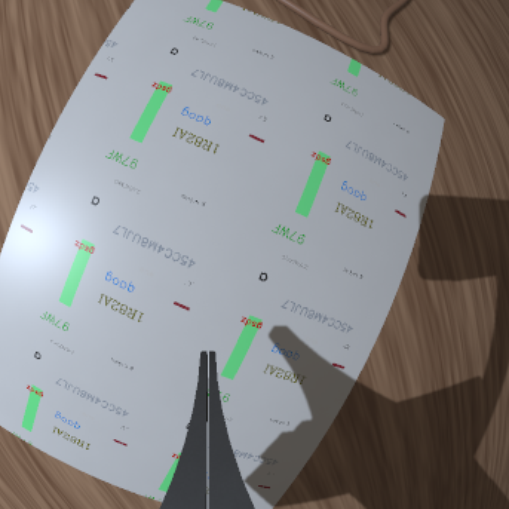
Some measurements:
Operator: How far does the sheet of paper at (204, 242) sit from the gripper fingertips (inches)?
Robot: Roughly 2.3 in.
Operator: what's the forward distance to the spot at (435, 330) from the fingertips along the approach axis
I need it in inches.
Robot: Something like 1.1 in.
Operator: What forward advance puts the fingertips level with the spot at (195, 116) (inches)?
Robot: Around 3.9 in forward.
Operator: From the camera, how far is the spot at (474, 281) (inches)?
Robot: It's about 6.5 in away.
Operator: If I wanted my jaws lined up with the spot at (474, 281), how far would I slide sideways (inches)?
Robot: Around 6.8 in to the right.
